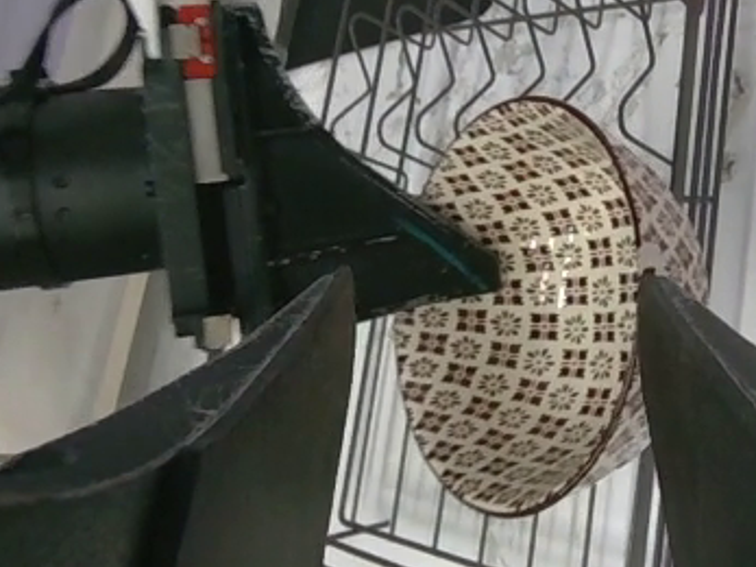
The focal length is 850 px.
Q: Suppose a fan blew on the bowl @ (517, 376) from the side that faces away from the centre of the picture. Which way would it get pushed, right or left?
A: left
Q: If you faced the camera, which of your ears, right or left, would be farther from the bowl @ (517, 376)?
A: right
